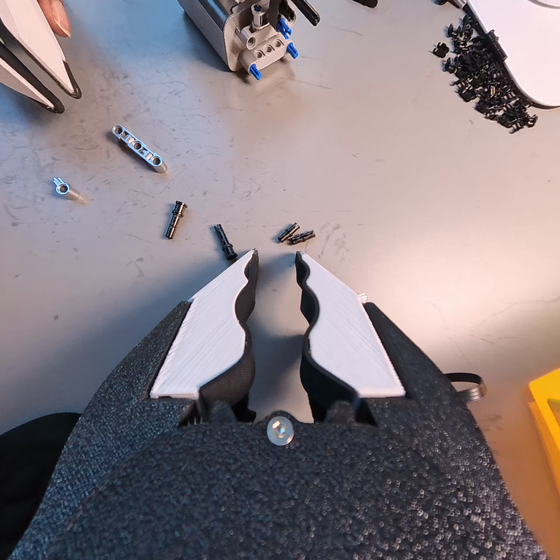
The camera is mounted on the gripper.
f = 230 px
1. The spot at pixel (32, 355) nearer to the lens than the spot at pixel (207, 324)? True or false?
False.
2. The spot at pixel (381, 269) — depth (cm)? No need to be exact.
16cm.
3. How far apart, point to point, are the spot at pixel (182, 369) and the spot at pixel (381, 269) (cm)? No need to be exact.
14cm.
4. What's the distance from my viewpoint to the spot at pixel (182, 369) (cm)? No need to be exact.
7cm.
